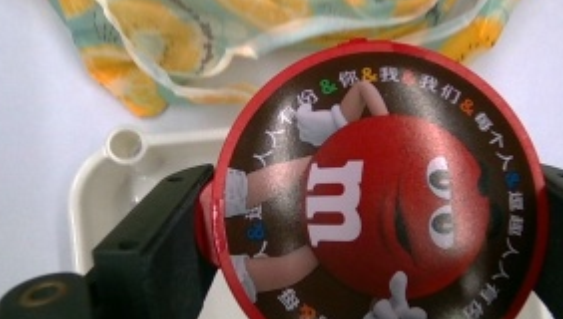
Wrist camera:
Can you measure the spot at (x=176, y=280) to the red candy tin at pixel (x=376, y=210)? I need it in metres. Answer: Somewhere around 0.037 m.
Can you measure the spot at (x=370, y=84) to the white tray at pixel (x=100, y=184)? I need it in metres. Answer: Somewhere around 0.153 m.
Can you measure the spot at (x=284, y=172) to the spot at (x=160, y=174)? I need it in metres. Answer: Somewhere around 0.156 m.
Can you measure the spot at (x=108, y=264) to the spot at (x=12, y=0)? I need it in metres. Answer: Somewhere around 0.214 m.
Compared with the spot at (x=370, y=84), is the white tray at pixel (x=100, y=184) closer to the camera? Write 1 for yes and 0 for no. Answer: 0
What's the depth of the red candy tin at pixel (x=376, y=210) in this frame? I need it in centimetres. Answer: It's about 7.9 cm away.
